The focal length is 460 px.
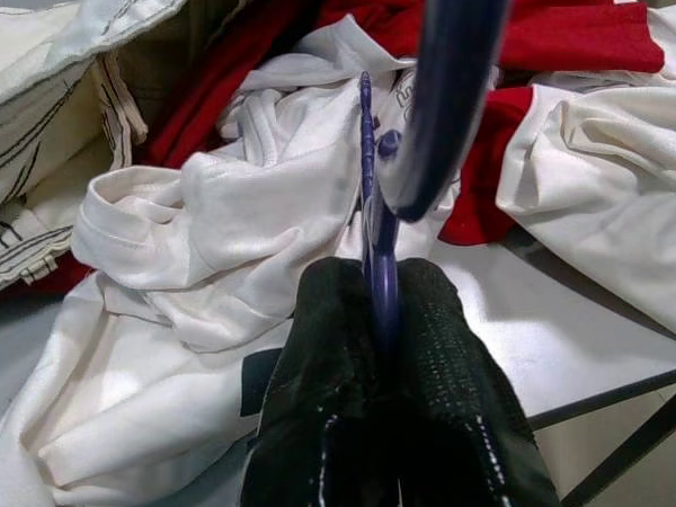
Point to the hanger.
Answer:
[381, 223]

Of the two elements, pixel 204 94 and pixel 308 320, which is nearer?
pixel 308 320

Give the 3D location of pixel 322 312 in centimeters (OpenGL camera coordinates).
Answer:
(-0.2, -0.9, -7.1)

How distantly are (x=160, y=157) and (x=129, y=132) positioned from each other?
0.018m

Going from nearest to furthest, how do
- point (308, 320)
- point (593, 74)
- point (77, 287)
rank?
point (308, 320), point (77, 287), point (593, 74)

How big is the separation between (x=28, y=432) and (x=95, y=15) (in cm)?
16.6

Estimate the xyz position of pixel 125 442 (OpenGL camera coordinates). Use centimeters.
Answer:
(-6.3, -5.6, -13.6)

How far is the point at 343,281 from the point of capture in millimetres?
78

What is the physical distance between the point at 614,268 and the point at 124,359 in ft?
0.683

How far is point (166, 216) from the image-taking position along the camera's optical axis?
170mm

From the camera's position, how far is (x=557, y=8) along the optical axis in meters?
0.305

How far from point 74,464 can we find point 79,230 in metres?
0.082

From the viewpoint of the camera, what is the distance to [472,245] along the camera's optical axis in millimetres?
240

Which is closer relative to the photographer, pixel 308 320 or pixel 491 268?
pixel 308 320

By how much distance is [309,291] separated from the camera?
78 millimetres

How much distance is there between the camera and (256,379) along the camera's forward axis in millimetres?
151

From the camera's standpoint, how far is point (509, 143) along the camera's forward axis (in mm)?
220

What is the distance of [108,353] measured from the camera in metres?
0.164
